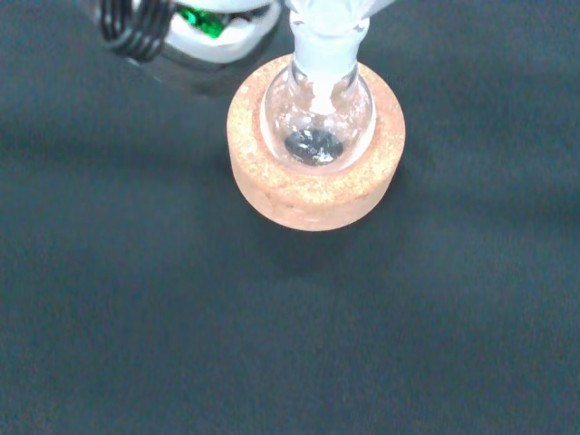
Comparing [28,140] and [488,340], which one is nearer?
[488,340]

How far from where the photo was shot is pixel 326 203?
0.744ft

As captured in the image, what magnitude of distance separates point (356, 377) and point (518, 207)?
11.1 centimetres

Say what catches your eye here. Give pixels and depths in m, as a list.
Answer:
- stand (313, 186): 0.228 m
- flask (317, 121): 0.223 m

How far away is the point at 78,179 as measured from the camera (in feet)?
0.84

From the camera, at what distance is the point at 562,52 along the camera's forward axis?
0.30 m

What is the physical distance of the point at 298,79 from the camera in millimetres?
215

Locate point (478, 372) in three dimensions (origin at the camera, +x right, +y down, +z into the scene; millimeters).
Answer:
(76, 64, 229)

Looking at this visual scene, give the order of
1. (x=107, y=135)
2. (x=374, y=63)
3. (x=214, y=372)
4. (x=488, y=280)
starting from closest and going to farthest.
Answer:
(x=214, y=372) < (x=488, y=280) < (x=107, y=135) < (x=374, y=63)

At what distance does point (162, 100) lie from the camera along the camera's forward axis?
0.900 ft

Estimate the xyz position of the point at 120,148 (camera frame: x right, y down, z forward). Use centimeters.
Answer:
(-8.1, -3.3, 26.3)

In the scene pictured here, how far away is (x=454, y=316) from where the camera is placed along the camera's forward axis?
0.24 metres

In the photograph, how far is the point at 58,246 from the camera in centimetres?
24.3

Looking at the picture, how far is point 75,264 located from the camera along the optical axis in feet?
0.79

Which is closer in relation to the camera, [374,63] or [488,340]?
[488,340]

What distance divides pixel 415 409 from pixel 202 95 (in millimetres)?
175

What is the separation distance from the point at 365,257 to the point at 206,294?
0.236ft

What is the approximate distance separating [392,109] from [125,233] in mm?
130
